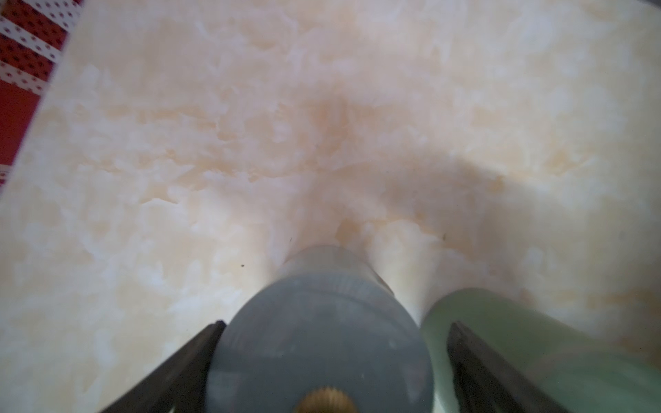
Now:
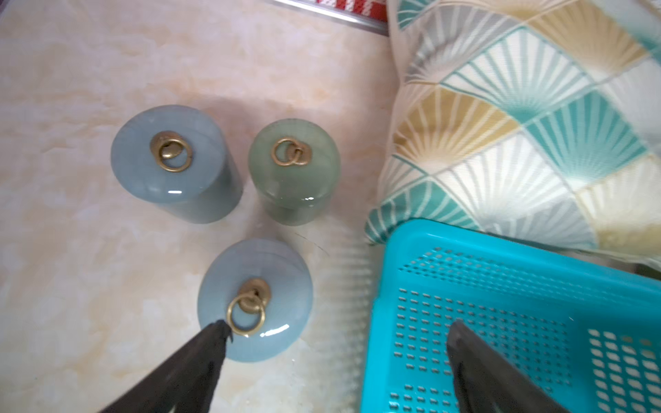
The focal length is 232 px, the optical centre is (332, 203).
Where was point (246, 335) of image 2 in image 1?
out of view
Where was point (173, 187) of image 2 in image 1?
out of view
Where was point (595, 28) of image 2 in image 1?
out of view
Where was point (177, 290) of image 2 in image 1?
out of view
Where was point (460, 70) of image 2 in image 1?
out of view
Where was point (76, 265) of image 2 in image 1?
hidden
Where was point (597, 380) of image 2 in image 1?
out of view
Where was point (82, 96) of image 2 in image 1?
[191, 117]
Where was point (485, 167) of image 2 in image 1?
out of view
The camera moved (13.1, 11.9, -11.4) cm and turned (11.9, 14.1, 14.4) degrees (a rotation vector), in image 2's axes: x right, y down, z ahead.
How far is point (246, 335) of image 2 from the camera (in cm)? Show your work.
Same point in image 1: out of view, so can't triangulate
Depth: about 14.7 cm
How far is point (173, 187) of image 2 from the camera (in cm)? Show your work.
Same point in image 1: out of view, so can't triangulate
Depth: about 17.3 cm
